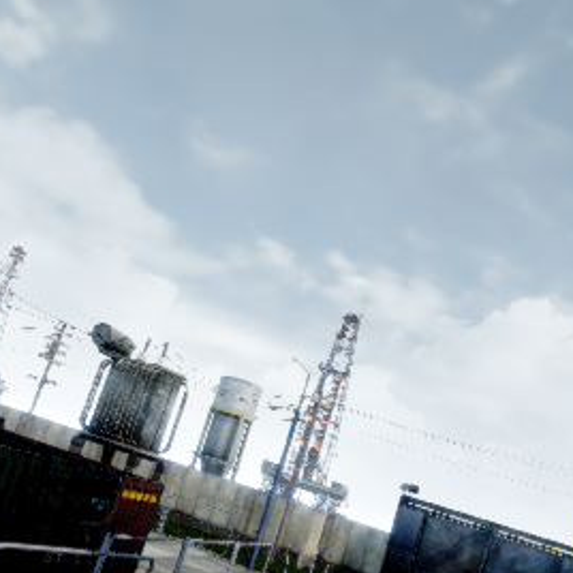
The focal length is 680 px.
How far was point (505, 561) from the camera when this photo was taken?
39538mm

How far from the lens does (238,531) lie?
1592 inches

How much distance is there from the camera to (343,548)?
137 feet

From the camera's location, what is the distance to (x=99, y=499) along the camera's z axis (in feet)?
52.4

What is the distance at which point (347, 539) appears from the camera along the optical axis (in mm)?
41906

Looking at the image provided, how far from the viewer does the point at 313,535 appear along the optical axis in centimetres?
4036

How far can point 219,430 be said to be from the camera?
61.7m

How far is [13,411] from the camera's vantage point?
4720 cm

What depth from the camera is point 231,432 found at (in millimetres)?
61746
